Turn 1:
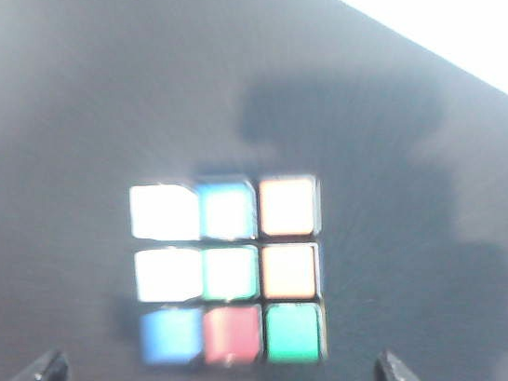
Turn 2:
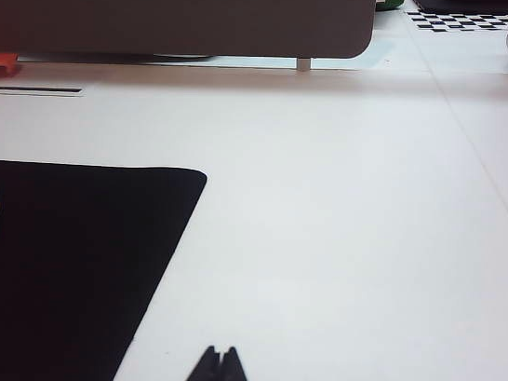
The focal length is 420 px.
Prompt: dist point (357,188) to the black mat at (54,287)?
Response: 26 centimeters.

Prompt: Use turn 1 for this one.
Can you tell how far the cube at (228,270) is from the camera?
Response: 14 centimeters.

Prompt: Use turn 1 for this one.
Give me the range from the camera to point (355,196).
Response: 18 centimeters.

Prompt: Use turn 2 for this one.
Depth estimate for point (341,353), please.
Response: 25 centimeters.

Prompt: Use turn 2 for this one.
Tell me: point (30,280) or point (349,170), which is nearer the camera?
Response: Point (30,280).

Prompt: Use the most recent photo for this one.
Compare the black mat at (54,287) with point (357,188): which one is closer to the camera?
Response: The black mat at (54,287).

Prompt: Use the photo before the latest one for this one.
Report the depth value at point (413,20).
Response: 18 centimeters.

